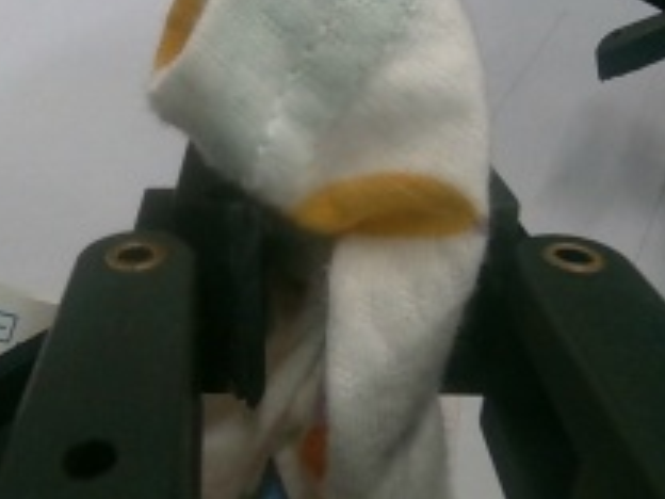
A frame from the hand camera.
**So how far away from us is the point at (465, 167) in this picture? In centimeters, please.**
about 7.8 centimeters

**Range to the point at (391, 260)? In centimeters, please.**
about 8.1 centimeters

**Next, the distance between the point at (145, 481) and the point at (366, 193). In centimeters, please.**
about 4.1 centimeters

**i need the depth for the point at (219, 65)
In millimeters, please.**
about 79 millimeters

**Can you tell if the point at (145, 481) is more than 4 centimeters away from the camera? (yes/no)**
yes

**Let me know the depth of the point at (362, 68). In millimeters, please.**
about 78 millimeters

